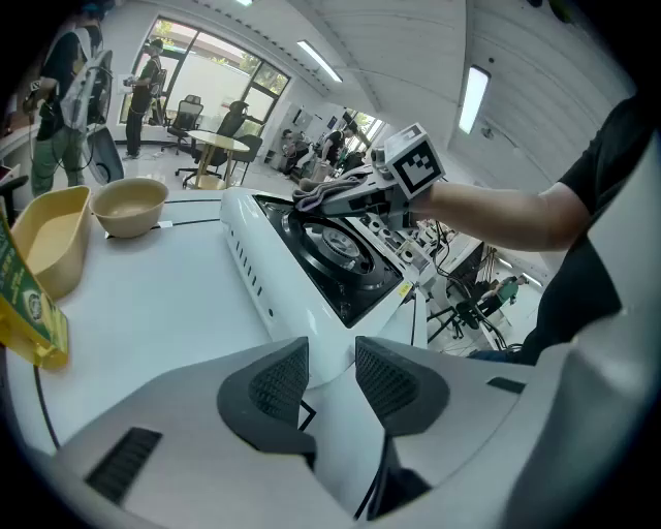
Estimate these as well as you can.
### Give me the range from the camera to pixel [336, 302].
13.5 centimeters, roughly.

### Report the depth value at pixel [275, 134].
Approximately 337.5 centimeters.

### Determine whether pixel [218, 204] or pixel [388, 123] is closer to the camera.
That would be pixel [218, 204].

